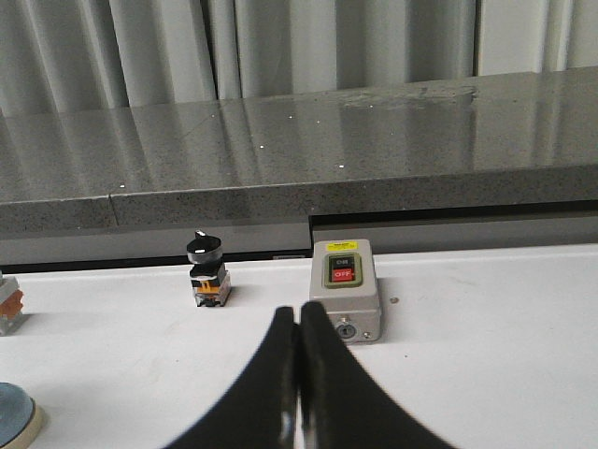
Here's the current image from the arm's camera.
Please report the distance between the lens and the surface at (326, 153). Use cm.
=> about 59.2 cm
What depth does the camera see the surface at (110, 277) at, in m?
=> about 0.544 m
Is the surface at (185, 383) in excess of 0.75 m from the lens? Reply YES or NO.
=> NO
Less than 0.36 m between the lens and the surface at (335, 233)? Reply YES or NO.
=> NO
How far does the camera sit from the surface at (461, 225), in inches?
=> about 20.1 in
